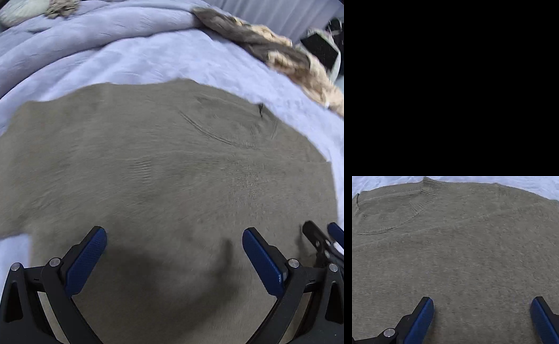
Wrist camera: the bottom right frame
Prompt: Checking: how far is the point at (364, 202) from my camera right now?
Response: 22.7 centimetres

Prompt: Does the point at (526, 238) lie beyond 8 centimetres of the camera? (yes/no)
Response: yes

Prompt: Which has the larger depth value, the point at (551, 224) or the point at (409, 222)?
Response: the point at (409, 222)

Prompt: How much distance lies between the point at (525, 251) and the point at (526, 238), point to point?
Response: 1.7 centimetres

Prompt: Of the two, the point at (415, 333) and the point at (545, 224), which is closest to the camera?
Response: the point at (415, 333)

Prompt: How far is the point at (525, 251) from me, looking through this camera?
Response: 14.8 centimetres

